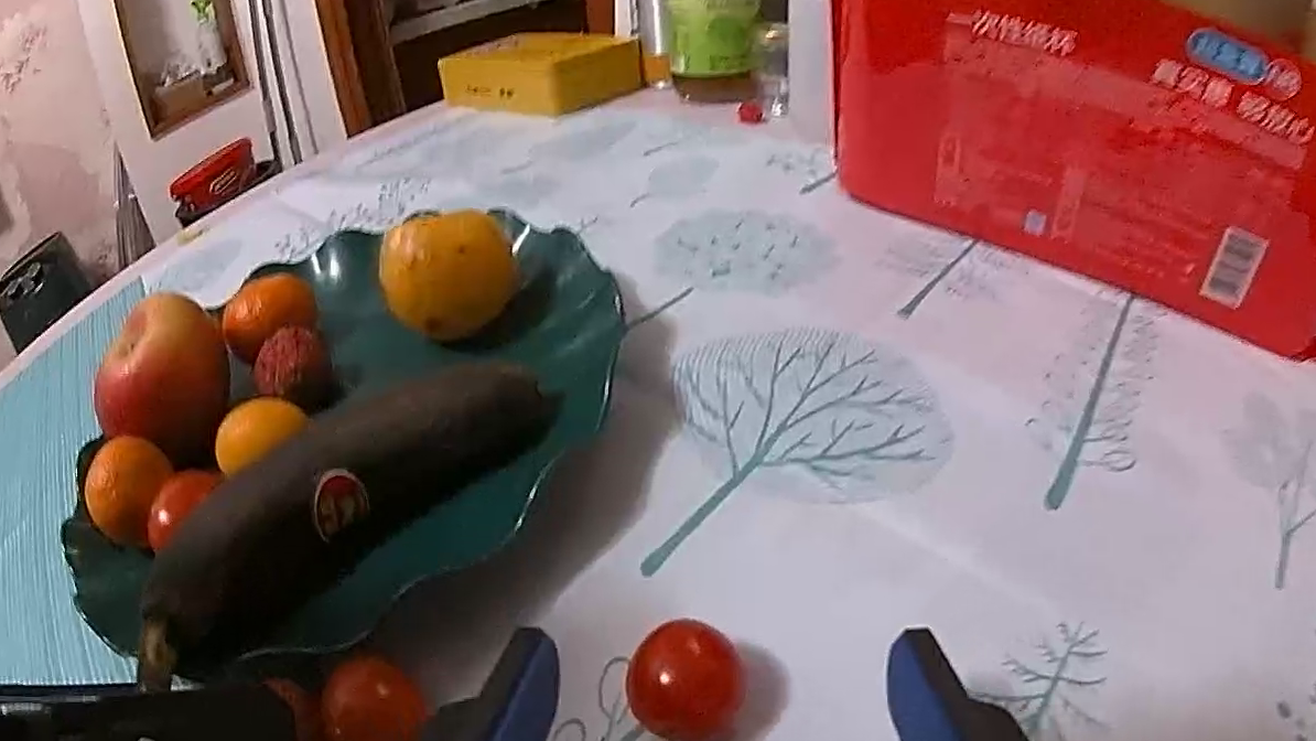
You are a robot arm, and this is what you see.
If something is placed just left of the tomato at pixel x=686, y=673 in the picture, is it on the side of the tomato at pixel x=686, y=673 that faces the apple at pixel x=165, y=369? yes
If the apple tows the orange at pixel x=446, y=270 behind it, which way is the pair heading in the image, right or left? left
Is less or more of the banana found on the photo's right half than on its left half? less
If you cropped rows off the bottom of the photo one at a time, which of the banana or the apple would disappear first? the banana
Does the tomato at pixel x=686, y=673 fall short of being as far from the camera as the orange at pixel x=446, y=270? yes
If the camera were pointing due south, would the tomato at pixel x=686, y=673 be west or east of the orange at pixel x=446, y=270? west
